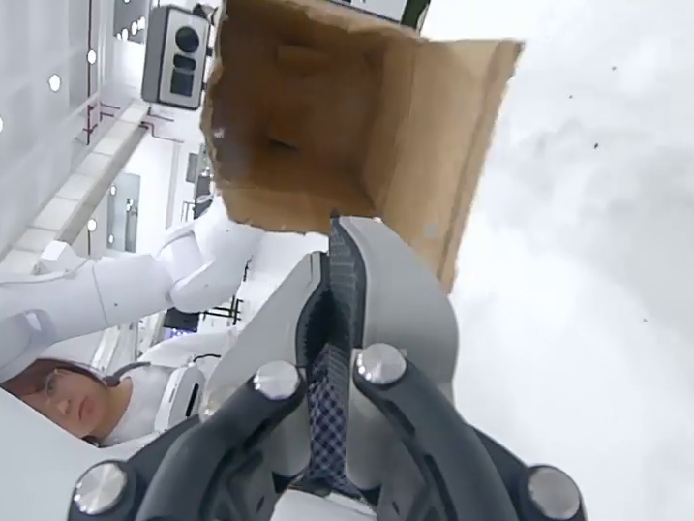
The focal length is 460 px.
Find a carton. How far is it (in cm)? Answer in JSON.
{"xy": [298, 117], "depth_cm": 22.8}
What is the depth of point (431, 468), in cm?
6.9
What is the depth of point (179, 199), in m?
5.851
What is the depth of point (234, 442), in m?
0.076
